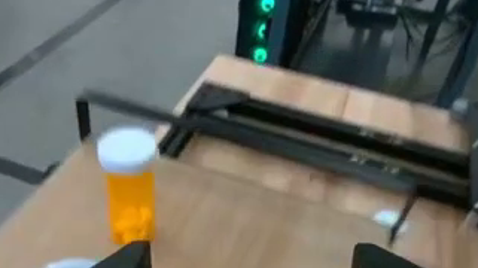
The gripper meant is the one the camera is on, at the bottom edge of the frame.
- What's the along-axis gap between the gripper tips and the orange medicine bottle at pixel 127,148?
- It's 12.4 cm.
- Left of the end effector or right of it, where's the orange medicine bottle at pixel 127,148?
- Looks like left.
